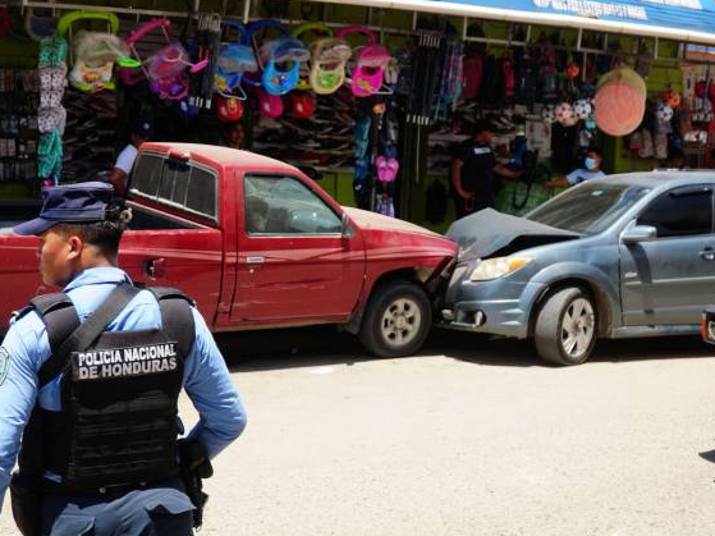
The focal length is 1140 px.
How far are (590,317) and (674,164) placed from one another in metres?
7.48

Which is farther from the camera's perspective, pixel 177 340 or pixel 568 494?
pixel 568 494

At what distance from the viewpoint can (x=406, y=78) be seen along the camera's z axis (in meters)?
13.1

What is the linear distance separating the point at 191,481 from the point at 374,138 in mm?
9924

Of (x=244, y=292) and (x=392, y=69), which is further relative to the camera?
(x=392, y=69)

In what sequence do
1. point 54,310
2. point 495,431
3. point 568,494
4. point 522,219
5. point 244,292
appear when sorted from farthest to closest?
1. point 522,219
2. point 244,292
3. point 495,431
4. point 568,494
5. point 54,310

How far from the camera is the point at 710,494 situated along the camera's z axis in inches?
247

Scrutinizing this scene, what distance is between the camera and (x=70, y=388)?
9.96ft

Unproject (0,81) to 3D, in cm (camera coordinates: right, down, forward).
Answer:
(-368, -193, 1180)

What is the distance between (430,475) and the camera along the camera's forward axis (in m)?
6.53

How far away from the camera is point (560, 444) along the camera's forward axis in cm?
720

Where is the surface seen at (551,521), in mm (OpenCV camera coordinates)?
(985, 1283, 5804)

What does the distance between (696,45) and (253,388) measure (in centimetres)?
985

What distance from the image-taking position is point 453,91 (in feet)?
43.9

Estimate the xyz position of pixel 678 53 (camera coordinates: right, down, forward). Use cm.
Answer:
(463, -310, 1647)

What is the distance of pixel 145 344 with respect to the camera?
10.3ft

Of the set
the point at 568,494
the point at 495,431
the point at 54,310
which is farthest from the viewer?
the point at 495,431

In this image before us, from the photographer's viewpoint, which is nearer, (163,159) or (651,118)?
(163,159)

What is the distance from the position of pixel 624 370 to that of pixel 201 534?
5.13m

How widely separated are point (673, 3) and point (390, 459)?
11.5 m

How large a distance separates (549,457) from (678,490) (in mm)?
856

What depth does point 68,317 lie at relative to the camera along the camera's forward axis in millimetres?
3039

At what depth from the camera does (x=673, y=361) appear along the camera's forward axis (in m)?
10.2
